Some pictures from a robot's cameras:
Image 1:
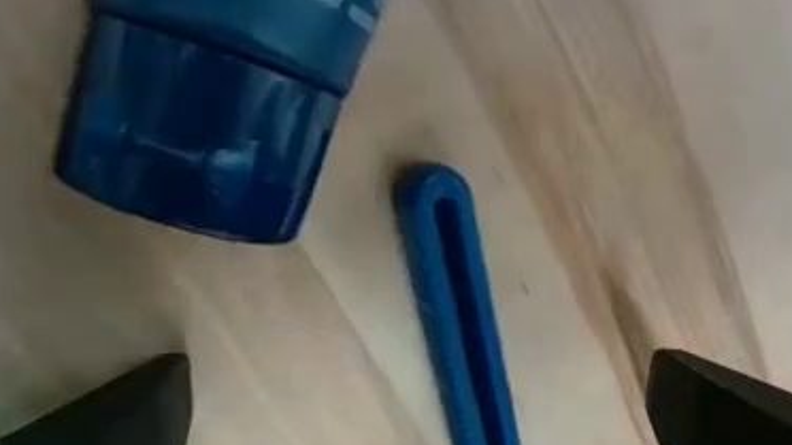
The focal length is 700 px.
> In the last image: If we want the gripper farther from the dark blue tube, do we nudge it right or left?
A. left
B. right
B
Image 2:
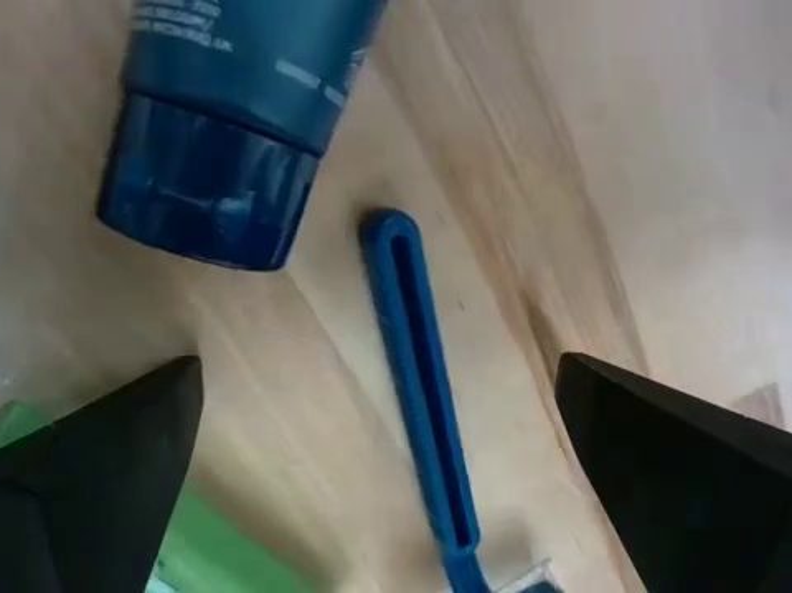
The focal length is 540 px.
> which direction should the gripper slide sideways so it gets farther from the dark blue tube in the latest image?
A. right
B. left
A
